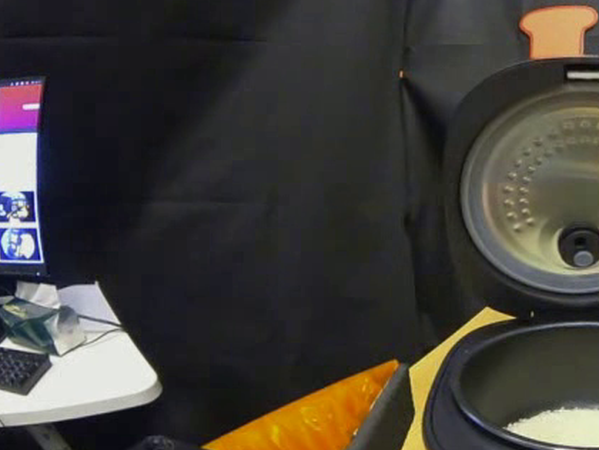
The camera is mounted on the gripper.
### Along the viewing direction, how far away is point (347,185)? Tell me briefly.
The depth of point (347,185) is 94.8 centimeters.

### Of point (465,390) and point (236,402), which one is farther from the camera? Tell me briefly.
Between point (465,390) and point (236,402), the one that lies farther from the camera is point (236,402).

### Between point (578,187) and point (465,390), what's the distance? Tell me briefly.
The distance of point (578,187) from point (465,390) is about 19.3 centimeters.

